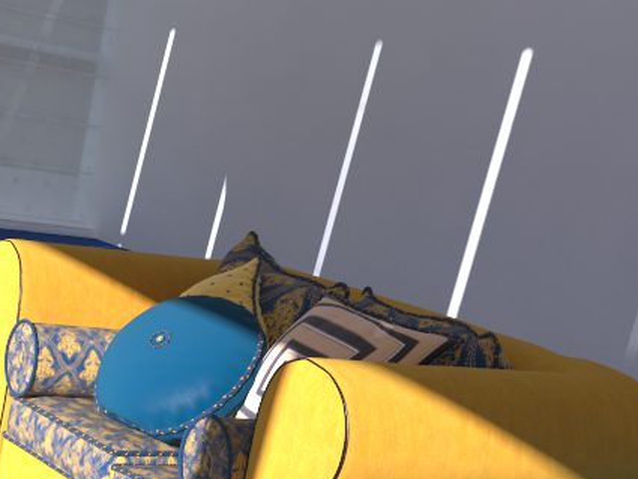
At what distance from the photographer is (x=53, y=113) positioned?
1302 cm

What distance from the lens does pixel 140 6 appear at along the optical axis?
512 inches

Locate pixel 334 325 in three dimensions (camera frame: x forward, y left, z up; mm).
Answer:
(3323, -35, -210)

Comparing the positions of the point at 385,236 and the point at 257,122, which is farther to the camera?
the point at 257,122

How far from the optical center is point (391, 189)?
390 inches

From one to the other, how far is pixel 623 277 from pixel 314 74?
3487 mm

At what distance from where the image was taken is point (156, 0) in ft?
41.9

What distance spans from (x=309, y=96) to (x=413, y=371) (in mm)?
8107

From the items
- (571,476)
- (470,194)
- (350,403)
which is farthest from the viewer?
(470,194)

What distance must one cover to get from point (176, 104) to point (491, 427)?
32.1ft

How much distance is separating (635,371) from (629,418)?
17.0 ft

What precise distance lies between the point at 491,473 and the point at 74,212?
10939mm

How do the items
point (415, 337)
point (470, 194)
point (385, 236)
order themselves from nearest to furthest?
point (415, 337) < point (470, 194) < point (385, 236)

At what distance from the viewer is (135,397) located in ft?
10.8

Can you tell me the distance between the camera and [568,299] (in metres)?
8.56

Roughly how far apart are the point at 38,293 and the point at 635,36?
5.47 m

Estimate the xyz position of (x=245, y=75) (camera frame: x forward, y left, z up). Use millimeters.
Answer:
(11489, 640, 1421)

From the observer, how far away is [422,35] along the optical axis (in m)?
9.79

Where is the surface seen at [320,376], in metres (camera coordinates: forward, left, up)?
(2.65, 0.00, -0.27)

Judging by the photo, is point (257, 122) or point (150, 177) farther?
point (150, 177)

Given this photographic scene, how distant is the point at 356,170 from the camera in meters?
10.2

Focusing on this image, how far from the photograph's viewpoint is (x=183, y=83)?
12.2 meters

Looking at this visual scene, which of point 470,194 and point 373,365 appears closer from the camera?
point 373,365
